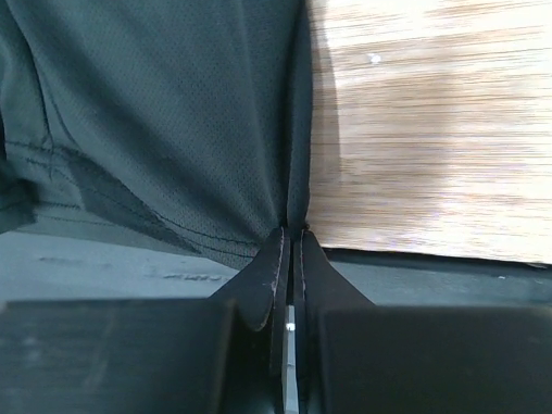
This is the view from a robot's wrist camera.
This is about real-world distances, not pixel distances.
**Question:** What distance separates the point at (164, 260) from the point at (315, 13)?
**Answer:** 12.4 cm

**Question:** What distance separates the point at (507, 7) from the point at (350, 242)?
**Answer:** 8.3 cm

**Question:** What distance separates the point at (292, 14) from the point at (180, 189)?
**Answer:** 7.5 cm

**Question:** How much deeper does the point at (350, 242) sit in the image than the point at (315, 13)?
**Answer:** 3.4 cm

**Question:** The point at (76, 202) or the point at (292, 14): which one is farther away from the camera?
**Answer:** the point at (76, 202)

